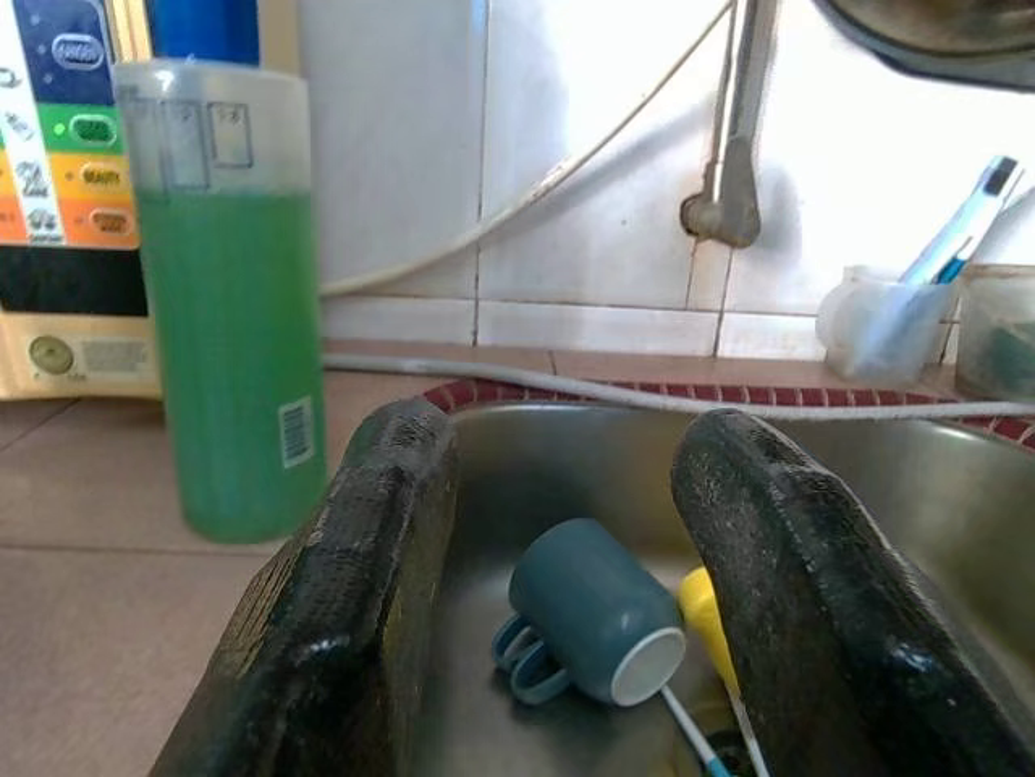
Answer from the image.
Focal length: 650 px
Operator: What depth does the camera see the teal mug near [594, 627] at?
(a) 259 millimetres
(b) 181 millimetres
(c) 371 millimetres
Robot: (c)
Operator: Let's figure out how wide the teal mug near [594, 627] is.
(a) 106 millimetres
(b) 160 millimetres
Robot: (a)
